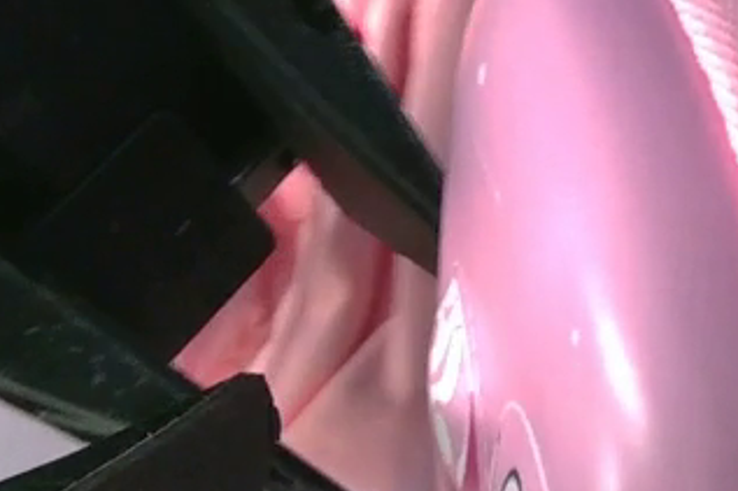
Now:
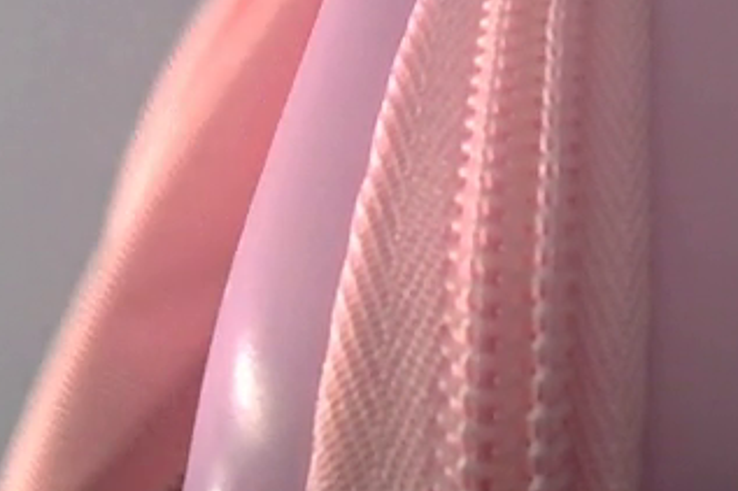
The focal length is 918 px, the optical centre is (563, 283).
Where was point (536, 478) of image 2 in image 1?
moved
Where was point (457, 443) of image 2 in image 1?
moved
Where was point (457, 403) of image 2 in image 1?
moved
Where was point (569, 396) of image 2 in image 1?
moved
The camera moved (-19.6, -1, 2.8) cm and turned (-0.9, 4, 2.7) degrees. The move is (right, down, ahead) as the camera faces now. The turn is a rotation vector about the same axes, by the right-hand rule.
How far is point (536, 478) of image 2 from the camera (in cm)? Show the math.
In image 1: it moved, so can't triangulate
Estimated depth: about 5.9 cm
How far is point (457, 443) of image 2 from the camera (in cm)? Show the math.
In image 1: it moved, so can't triangulate
Estimated depth: about 6.0 cm
